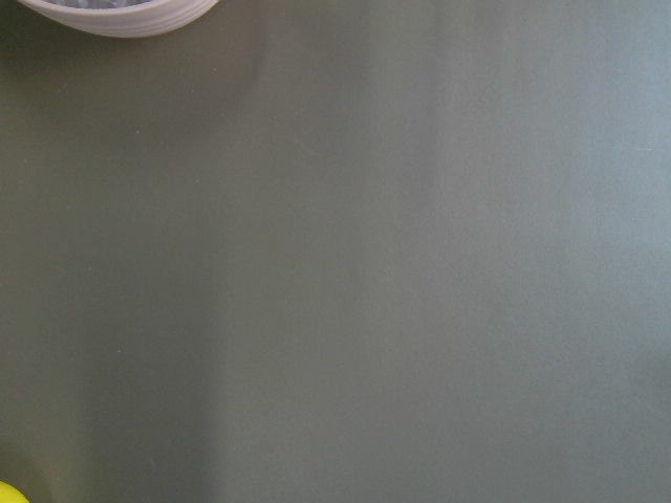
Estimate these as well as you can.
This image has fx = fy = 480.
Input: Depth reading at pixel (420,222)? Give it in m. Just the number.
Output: 0.384
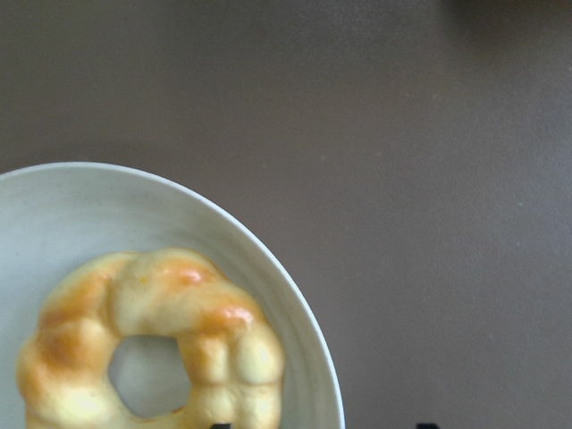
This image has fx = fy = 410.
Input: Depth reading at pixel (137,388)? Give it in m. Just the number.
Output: 0.175
